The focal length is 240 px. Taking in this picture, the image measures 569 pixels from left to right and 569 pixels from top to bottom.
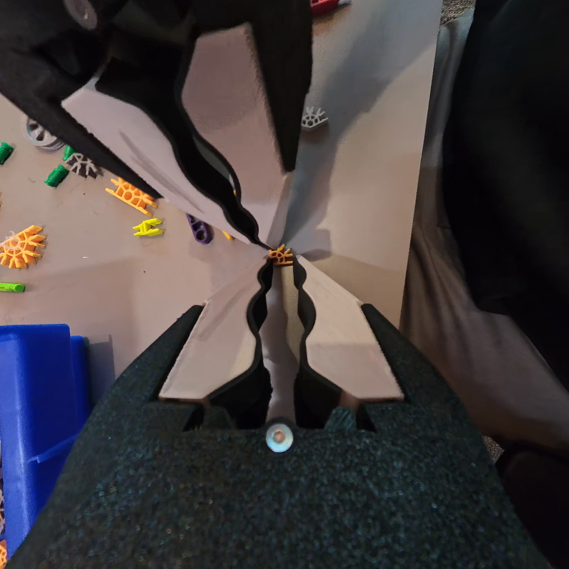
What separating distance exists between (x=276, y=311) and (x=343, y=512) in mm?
115

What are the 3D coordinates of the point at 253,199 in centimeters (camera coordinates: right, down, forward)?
(-1.3, -3.6, 10.1)

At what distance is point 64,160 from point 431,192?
1.021 ft

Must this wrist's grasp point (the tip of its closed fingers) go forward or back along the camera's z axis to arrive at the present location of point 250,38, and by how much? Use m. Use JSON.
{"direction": "back", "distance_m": 0.097}

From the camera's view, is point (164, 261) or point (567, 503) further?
point (567, 503)

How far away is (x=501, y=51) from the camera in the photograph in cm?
15.6

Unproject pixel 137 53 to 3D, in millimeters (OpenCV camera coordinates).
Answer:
(-45, -71, 73)

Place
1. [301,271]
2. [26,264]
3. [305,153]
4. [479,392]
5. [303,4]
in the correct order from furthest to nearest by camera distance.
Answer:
[479,392] > [26,264] > [305,153] > [301,271] > [303,4]

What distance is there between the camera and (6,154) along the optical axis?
185 mm

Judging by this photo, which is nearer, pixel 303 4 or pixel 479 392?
pixel 303 4

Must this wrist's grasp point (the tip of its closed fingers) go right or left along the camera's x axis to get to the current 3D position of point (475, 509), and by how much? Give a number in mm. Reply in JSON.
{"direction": "right", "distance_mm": 33}

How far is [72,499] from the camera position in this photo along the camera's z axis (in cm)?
4.6

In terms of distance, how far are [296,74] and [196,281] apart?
129 millimetres

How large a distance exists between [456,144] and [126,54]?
242 mm

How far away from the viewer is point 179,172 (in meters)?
0.091

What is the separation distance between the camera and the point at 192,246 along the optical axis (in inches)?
6.43

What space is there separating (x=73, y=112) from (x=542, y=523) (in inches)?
15.32

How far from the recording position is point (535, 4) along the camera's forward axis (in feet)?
0.454

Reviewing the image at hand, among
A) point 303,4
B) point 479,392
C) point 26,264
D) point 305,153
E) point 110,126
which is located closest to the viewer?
point 303,4

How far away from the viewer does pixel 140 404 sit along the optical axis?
0.201ft

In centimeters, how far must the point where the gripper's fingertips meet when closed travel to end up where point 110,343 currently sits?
13.4

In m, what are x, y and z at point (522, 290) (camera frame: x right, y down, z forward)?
(0.173, 0.004, 0.174)

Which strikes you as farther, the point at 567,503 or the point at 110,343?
the point at 567,503

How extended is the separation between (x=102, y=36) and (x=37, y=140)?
18.3 centimetres

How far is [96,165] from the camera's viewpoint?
0.175m

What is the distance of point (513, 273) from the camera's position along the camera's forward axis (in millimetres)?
175

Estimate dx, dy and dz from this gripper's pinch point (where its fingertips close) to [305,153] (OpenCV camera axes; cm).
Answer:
(1.3, -7.1, 0.6)
